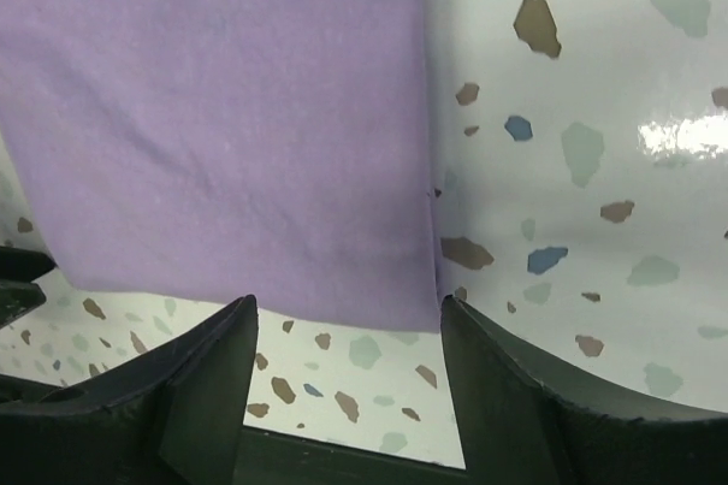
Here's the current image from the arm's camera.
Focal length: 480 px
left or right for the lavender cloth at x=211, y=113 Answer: Left.
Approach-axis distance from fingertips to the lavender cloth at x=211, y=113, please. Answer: Approx. 0.10 metres.
